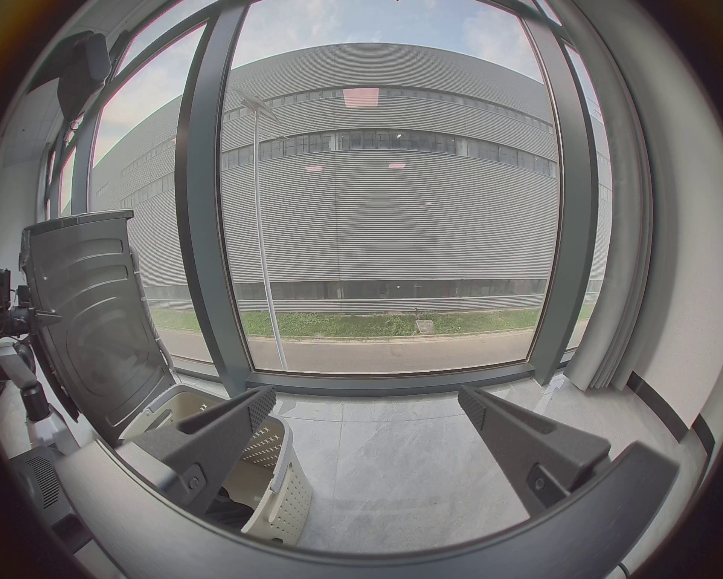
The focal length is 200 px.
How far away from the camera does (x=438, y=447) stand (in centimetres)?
53.0

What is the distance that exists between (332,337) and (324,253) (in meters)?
0.341

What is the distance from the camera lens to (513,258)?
675 millimetres

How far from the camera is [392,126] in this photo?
0.536 metres

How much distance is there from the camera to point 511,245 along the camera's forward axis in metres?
0.661

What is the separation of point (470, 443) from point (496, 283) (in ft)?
2.035

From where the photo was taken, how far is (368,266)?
0.693 metres

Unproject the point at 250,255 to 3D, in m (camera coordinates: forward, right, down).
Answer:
(0.680, -0.422, -0.133)

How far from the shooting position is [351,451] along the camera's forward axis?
540mm

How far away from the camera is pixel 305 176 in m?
0.593

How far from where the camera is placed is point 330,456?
1.709ft

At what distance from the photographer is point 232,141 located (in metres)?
0.538

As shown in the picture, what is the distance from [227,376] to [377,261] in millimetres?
767

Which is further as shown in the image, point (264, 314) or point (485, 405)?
point (264, 314)

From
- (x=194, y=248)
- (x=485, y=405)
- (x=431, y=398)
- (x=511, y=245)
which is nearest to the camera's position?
(x=485, y=405)

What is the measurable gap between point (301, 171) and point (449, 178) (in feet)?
1.681

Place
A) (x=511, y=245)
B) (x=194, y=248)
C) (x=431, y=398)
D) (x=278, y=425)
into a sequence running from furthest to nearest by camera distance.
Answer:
(x=431, y=398) > (x=511, y=245) > (x=194, y=248) > (x=278, y=425)

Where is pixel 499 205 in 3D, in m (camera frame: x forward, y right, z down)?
(0.613, 0.523, -0.320)

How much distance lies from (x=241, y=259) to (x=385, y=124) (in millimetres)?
716

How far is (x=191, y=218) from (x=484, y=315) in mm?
1165

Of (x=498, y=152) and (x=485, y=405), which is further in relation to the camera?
(x=498, y=152)

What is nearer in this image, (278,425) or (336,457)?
(278,425)

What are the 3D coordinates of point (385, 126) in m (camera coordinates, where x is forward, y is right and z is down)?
(0.537, 0.080, -0.549)
